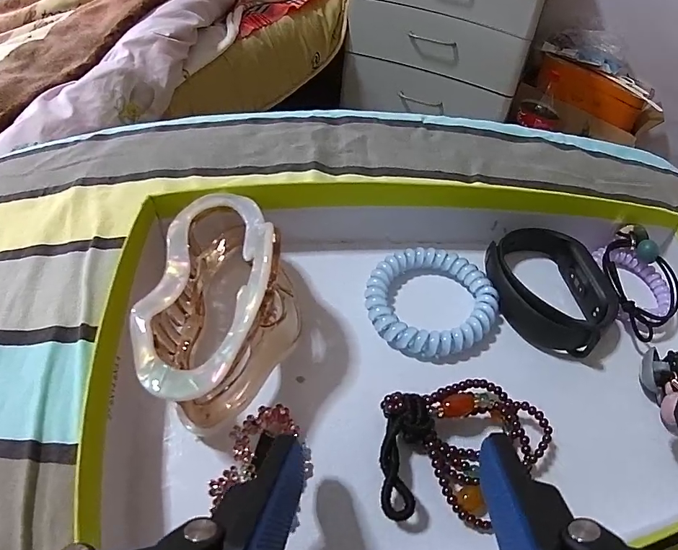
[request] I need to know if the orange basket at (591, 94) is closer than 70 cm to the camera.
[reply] No
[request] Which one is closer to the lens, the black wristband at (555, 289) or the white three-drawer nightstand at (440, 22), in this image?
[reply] The black wristband
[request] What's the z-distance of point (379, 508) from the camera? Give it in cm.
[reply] 12.7 cm
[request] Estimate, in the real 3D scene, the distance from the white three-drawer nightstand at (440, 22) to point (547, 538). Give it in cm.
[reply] 92.9 cm
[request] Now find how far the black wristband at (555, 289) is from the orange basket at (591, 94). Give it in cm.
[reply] 101.2 cm
